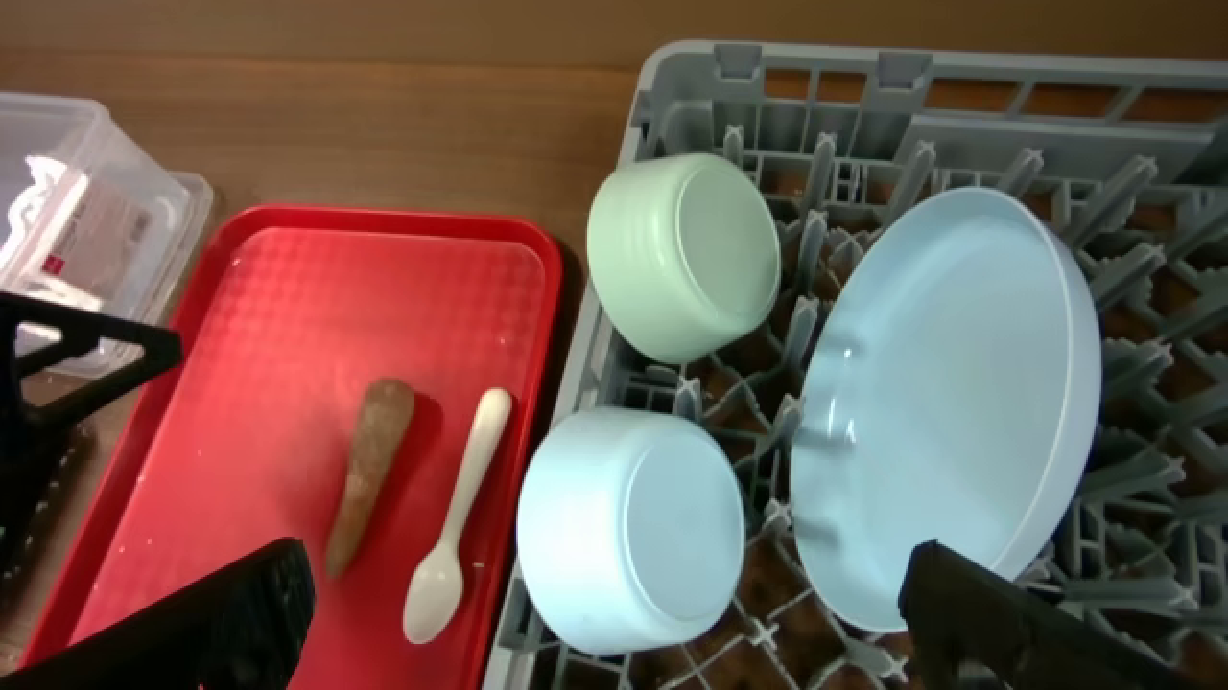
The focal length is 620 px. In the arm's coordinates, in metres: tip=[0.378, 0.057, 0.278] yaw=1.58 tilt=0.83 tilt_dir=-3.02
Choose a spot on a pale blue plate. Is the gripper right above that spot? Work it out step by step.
Pale blue plate: pixel (960, 384)
Spot straight below the gripper: (664, 592)
Offset right in the picture: about 0.133 m
Offset up in the picture: about 0.085 m
Picture right, in the arm's axes = (cos(yaw), sin(yaw)) = (cos(1.58), sin(1.58)) = (-0.009, 1.000)
Picture up, in the arm's axes = (-sin(yaw), cos(yaw)) = (-1.000, -0.009)
Move = offset right * picture right + offset up * picture up = 0.133 * (-0.009, 1.000) + 0.085 * (-1.000, -0.009) = (-0.086, 0.132) m
Goal = tip + move = (0.378, 0.057) + (-0.086, 0.132) = (0.292, 0.189) m
Length of the move = sqrt((-0.086)^2 + 0.132^2) = 0.158 m
Lined up (within 0.02 m)? 0.158 >= 0.02, so no
